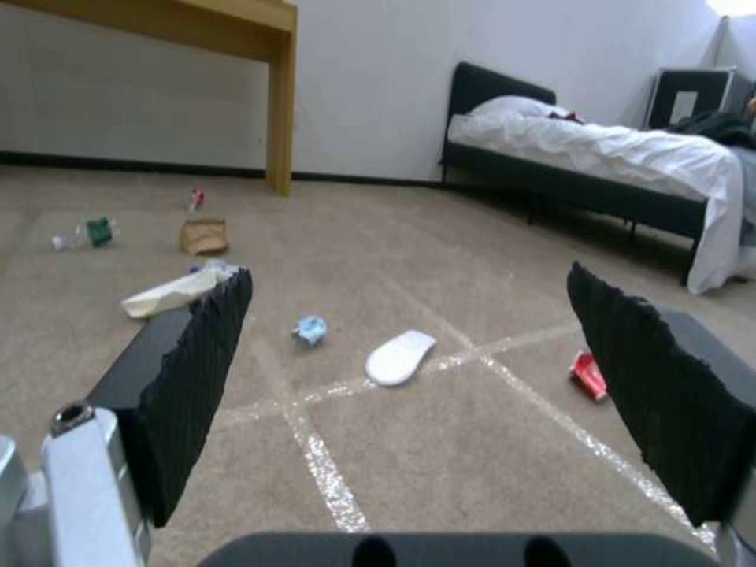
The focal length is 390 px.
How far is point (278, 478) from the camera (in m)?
0.604
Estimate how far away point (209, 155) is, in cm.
241.9
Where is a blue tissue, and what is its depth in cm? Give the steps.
Pixel: (311, 329)
Edges: (299, 321), (324, 336)
Apparent span = √((324 - 299)² + (336 - 321)²) = 29 px
True span ≈ 7.3 cm
Distance from the camera = focal length · true span / apparent span = 390 · 7.3 / 29 = 98.2 cm
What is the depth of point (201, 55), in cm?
228.4
